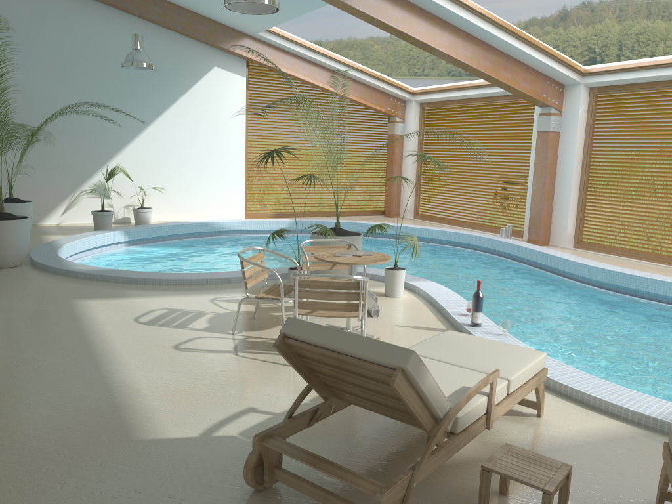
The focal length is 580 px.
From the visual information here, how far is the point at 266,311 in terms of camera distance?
6.00m

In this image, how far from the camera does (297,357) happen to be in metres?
2.78

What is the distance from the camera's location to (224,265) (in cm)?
964

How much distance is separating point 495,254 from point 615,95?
3.64m

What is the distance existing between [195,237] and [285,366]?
337 inches

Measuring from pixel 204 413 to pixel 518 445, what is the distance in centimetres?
190

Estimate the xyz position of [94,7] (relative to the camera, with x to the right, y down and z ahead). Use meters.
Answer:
(-4.79, -4.85, 11.53)

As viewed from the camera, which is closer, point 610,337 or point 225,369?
point 225,369

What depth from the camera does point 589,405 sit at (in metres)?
3.95

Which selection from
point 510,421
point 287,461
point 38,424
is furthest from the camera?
point 510,421

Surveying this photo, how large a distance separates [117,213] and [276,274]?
852 centimetres

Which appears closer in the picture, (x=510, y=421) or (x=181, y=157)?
(x=510, y=421)

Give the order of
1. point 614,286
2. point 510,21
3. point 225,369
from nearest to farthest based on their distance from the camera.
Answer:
point 225,369 < point 614,286 < point 510,21

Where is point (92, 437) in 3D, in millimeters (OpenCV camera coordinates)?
(-1376, 1046, 3284)

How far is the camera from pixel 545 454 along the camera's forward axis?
328cm

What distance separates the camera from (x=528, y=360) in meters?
3.51

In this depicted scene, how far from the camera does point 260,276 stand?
5489 millimetres

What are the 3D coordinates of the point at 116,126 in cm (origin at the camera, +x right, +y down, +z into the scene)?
(-456, -260, 1210)

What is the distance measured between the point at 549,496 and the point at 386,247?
973 centimetres

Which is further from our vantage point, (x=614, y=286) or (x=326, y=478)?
(x=614, y=286)

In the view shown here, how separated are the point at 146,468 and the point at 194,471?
10.0 inches

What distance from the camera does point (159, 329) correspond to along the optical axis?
527cm

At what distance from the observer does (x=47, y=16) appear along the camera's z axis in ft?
36.6
